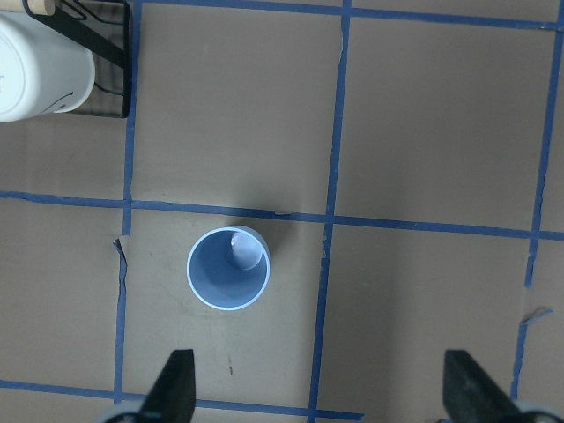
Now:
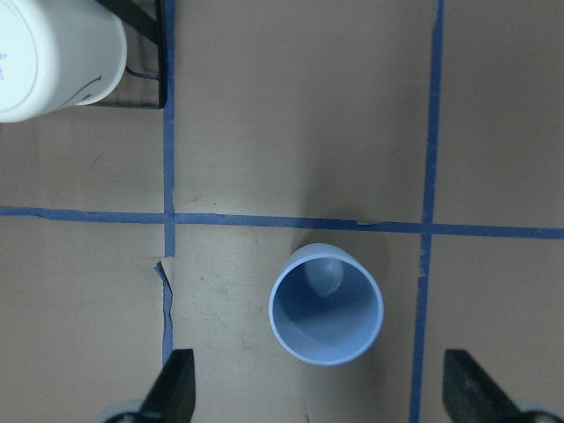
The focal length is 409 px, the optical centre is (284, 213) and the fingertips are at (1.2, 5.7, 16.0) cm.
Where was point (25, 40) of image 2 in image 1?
[17, 66]
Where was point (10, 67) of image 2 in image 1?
[5, 84]
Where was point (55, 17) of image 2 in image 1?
[39, 50]
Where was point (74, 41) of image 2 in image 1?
[52, 68]
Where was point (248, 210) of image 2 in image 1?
[189, 199]
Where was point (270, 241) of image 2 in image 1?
[206, 225]
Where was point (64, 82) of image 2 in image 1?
[44, 95]
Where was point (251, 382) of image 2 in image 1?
[187, 338]
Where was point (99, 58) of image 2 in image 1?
[71, 78]
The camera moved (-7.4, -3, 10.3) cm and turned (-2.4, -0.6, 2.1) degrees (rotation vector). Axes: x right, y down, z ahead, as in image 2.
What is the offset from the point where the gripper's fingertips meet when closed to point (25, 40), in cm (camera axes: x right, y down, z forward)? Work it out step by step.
Same point in image 1: (17, 66)
Lens distortion: small
Corrected for the turn = (17, 66) rotated by (2.4, 0.6, -2.1) degrees = (13, 57)
Disparity in y = 57 - 40 = 17 px
Pixels from centre = 57 - 213 = -156 px
Depth = (focal length × move down - pixels from centre × move ahead) / disparity = (409 × (-3) - (-156) × 10.3) / 17 = (-1227 - (-1606.8)) / 17 = 379.8 / 17 = 22.3 cm
Right of the camera = (x - centre x) × depth / focal length = (25 - 284) × 22.3 / 409 = -14.1 cm
Down from the camera = (y - centre y) × depth / focal length = (40 - 213) × 22.3 / 409 = -9.4 cm
From the fingertips = (right, down, depth) - fingertips = (-14.1, -9.4, 22.3) - (1.2, 5.7, 16.0) = (-15.3, -15.1, 6.3) cm
Would closing now pinch that exact spot? no
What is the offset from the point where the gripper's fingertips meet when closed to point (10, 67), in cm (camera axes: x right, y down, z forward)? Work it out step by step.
Same point in image 1: (5, 84)
Lens distortion: small
Corrected for the turn = (5, 84) rotated by (2.4, 0.6, -2.1) degrees = (3, 76)
Disparity in y = 76 - 67 = 9 px, too small to triangulate
Depth ≈ 22.6 cm
Right of the camera = (x - centre x) × depth / focal length = (10 - 284) × 22.6 / 409 = -15.1 cm
Down from the camera = (y - centre y) × depth / focal length = (67 - 213) × 22.6 / 409 = -8.1 cm
From the fingertips = (right, down, depth) - fingertips = (-15.1, -8.1, 22.6) - (1.2, 5.7, 16.0) = (-16.3, -13.8, 6.6) cm
Would closing now pinch that exact spot? no
